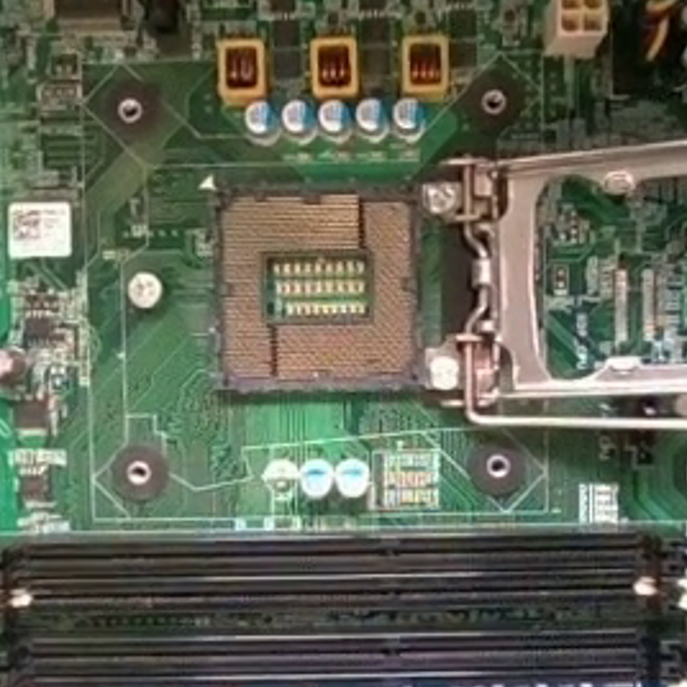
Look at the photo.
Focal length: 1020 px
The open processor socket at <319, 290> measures 4.0cm across.
